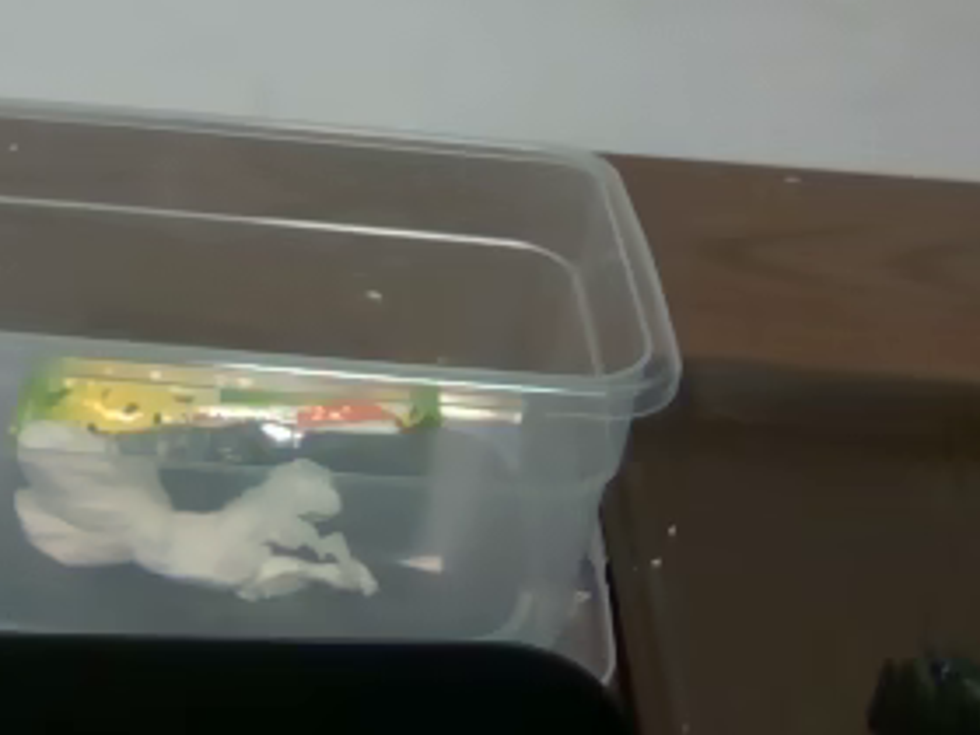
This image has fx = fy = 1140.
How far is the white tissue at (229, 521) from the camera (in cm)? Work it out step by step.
Physical size ≈ 8.0 cm
Opposite edges: (24, 490), (346, 540)
Size in pixels = √((346 − 24)² + (540 − 490)²) = 326 px
Distance from the camera = focal length × physical size / size in pixels = 1140 × 8.0 / 326 = 28.0 cm
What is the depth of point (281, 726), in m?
0.27
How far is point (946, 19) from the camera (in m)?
0.57
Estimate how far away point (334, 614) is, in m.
0.30
